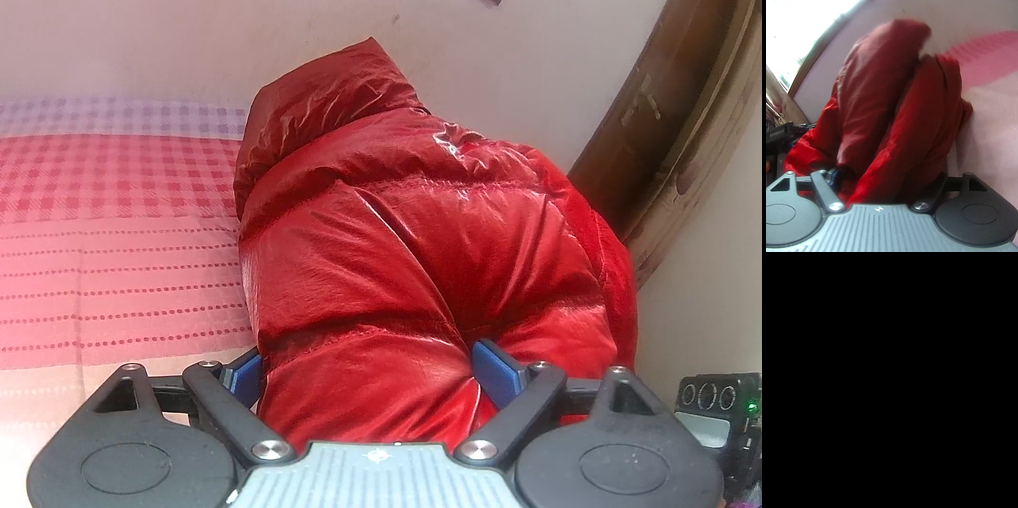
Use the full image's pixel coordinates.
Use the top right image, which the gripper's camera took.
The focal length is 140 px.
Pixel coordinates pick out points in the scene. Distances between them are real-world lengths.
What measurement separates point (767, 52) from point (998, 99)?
57.92 inches

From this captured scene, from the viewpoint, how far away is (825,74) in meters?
0.675

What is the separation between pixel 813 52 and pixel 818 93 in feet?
0.873

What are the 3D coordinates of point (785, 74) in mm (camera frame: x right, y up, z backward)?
(-919, 468, -986)

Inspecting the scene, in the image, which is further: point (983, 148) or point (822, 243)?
point (983, 148)

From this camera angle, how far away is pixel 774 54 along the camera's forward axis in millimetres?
848

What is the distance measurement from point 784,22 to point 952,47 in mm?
1032

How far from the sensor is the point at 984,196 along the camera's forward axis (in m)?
0.058

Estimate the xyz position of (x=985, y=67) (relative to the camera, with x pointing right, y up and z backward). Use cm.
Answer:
(19.4, 11.9, -23.9)

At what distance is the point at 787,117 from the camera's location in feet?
3.179

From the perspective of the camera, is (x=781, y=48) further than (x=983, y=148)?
Yes

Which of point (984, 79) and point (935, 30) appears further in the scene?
point (935, 30)

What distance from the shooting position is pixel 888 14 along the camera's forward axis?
0.382 m

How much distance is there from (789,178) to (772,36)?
132.6 cm

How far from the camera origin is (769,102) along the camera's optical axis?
86.4cm

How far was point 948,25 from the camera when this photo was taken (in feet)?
1.116

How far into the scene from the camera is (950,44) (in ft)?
1.253

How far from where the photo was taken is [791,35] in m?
0.669

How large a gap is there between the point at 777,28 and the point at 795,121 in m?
0.785

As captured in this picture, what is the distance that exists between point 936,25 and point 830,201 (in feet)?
1.590

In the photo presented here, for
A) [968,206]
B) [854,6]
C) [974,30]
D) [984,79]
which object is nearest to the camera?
[968,206]

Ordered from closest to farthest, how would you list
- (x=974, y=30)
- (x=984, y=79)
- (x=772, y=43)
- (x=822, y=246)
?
(x=822, y=246) → (x=984, y=79) → (x=974, y=30) → (x=772, y=43)

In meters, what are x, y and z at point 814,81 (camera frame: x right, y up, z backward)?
(-0.447, 0.266, -0.749)
